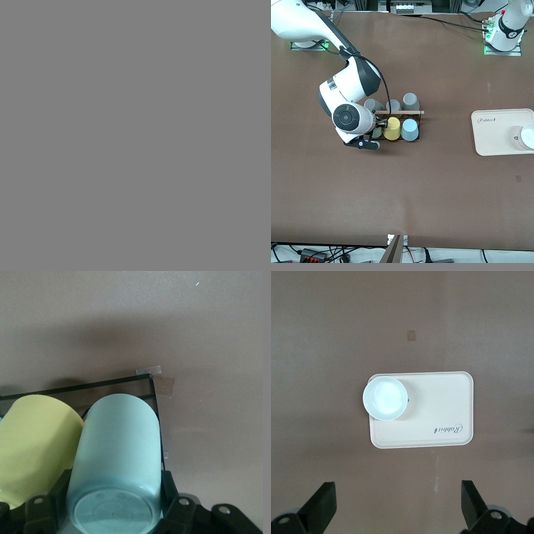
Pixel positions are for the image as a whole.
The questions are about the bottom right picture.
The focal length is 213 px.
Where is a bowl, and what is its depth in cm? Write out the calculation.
Location: (384, 398)
Endpoints: (363, 393), (406, 404)
Apparent span = √((406 - 363)² + (404 - 393)²) = 44 px
True span ≈ 12.0 cm
Depth = focal length × true span / apparent span = 213 × 12.0 / 44 = 58.1 cm
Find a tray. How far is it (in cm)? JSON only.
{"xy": [443, 408], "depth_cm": 63.0}
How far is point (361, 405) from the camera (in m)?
0.618
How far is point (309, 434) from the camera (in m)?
0.622
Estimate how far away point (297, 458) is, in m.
0.630
